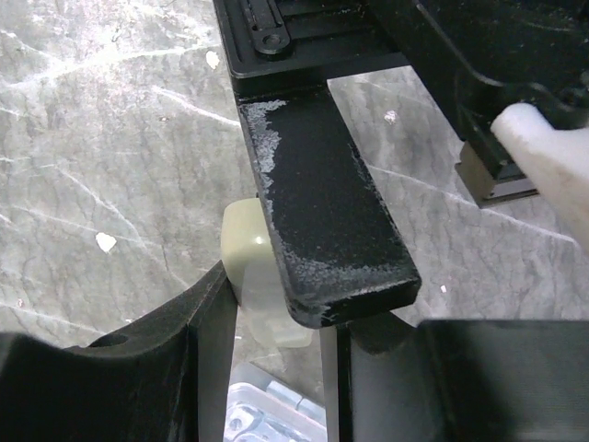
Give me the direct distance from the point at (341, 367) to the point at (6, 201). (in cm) 19.6 cm
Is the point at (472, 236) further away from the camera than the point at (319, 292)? Yes
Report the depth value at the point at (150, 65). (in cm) 19.6 cm
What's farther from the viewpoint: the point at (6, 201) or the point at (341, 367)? The point at (6, 201)
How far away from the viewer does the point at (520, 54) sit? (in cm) 5.6 cm
